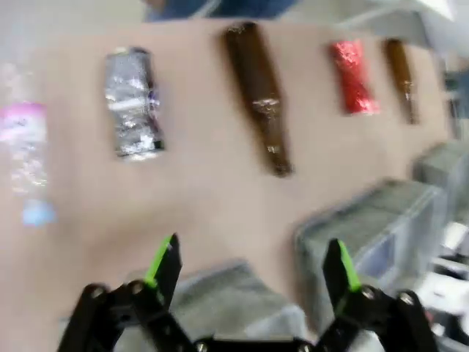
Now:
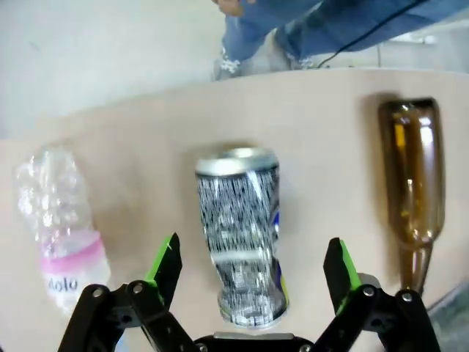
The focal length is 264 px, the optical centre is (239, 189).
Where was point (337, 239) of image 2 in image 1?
on the gripper
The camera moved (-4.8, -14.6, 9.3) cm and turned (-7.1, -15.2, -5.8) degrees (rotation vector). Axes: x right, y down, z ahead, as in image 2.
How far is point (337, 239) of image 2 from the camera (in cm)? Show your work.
Match in image 1: it moves with the camera, so can't triangulate
Depth ≈ 13.5 cm
